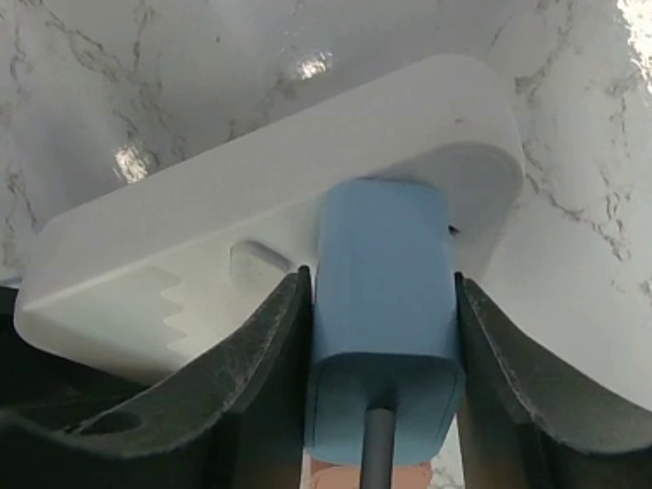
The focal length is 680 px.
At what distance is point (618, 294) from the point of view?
21.7 centimetres

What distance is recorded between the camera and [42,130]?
0.860ft

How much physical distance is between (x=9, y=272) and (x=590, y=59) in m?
0.247

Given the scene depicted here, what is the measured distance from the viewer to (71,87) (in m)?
0.249

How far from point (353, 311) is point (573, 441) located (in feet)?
0.207

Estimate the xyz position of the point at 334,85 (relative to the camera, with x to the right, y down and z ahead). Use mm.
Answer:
(3, -52, 217)

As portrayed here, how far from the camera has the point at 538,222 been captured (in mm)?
214

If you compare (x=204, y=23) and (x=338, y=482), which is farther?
(x=204, y=23)

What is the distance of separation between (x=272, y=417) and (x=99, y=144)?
18.7 cm

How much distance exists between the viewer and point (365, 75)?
212 mm

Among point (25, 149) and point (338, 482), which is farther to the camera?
point (25, 149)

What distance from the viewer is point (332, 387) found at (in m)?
0.124

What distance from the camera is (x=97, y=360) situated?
0.193 m

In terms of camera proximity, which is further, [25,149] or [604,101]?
[25,149]

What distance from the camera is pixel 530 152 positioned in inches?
8.10

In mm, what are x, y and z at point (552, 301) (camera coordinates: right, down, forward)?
(77, 19, 225)

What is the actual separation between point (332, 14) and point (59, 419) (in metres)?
0.138
